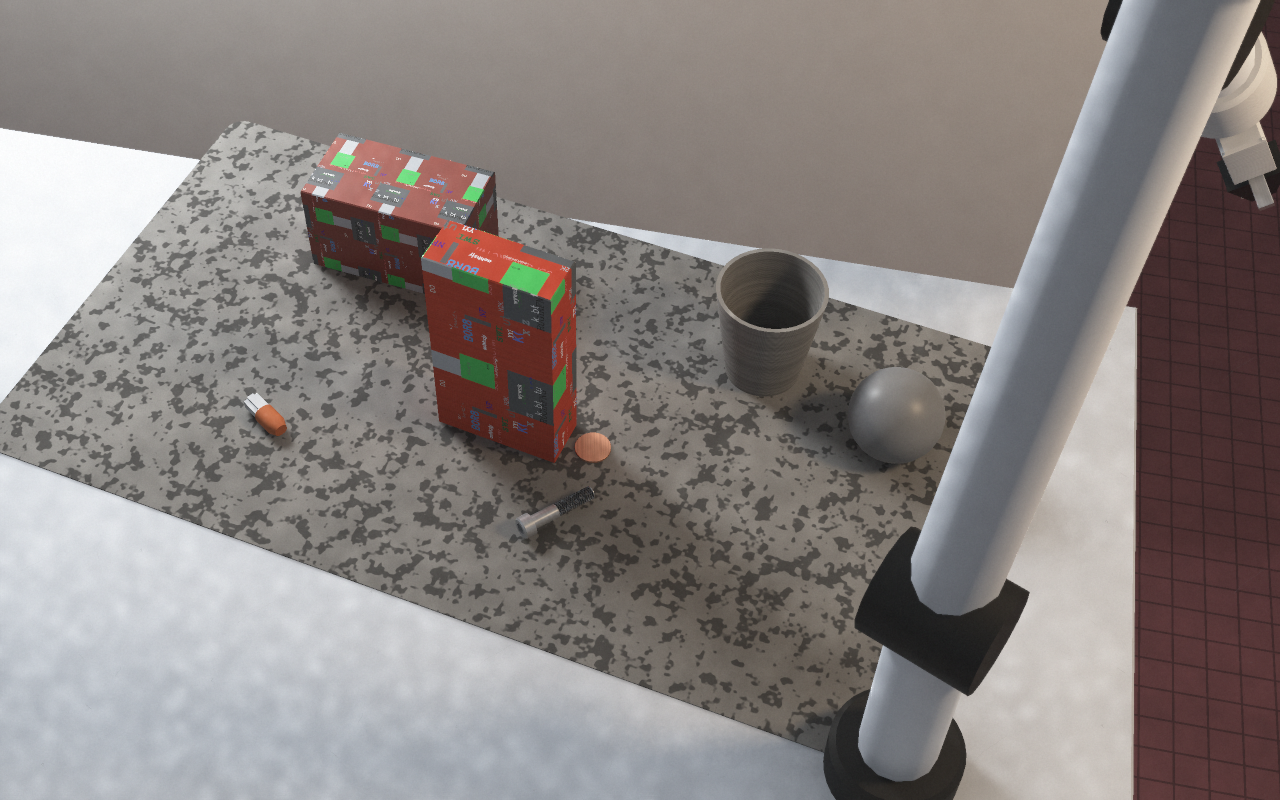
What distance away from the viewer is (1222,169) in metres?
1.02

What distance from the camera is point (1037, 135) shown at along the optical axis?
1580 millimetres

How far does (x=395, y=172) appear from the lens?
3.993ft

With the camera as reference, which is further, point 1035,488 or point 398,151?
point 398,151

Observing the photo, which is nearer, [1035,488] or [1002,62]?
[1035,488]

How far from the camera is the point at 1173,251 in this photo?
95.84 inches

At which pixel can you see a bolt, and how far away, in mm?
[552, 512], 1112 mm

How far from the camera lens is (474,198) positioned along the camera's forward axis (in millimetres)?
1203

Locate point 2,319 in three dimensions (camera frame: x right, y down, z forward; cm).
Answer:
(-47.0, -5.9, 122.2)

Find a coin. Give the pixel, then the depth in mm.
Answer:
[592, 447], 1159 mm

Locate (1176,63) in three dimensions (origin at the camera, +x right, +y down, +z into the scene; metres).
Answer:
(0.204, -0.128, 0.630)

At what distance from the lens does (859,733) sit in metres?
0.99

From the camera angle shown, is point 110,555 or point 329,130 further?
point 329,130

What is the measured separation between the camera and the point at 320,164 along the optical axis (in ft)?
4.00

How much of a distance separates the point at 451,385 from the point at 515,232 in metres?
0.20

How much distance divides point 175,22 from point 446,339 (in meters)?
0.76

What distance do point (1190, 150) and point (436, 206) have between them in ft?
2.13

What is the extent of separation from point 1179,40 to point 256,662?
27.02 inches

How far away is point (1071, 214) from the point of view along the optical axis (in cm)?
68.6
